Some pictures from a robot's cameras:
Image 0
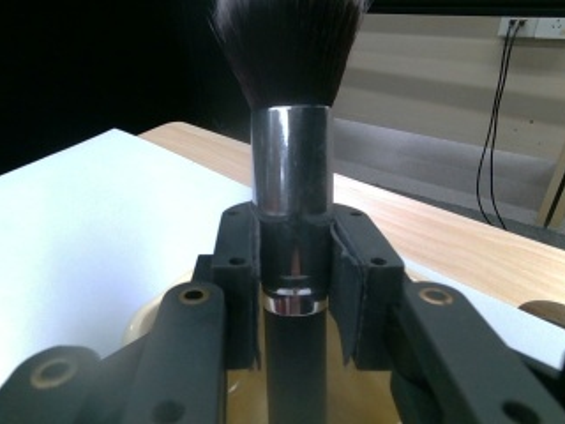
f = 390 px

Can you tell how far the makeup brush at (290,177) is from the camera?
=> 91 mm from the camera.
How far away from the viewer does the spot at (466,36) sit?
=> That's 1150 mm.
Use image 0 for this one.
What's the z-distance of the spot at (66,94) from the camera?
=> Around 1021 mm.
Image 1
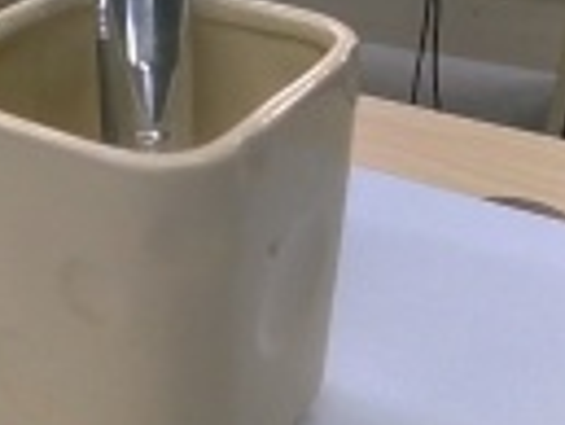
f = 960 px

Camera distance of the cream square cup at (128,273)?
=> Around 176 mm.
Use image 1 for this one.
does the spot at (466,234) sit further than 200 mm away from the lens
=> Yes
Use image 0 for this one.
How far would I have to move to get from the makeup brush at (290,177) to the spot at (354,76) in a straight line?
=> They're about 1476 mm apart.
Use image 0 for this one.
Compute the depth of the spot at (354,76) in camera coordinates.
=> It's roughly 1455 mm from the lens.
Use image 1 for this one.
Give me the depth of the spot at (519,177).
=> I'd say 425 mm.
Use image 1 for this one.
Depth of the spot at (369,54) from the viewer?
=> 1566 mm or so.
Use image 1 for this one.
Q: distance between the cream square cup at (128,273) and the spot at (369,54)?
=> Best guess: 1423 mm.
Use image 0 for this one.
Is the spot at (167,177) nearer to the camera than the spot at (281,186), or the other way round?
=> Looks like the spot at (281,186).
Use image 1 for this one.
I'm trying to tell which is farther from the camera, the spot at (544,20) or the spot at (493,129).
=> I think the spot at (544,20).
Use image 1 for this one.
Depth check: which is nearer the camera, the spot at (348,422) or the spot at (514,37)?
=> The nearer one is the spot at (348,422).
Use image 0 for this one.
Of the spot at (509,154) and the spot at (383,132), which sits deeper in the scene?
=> I think the spot at (383,132).
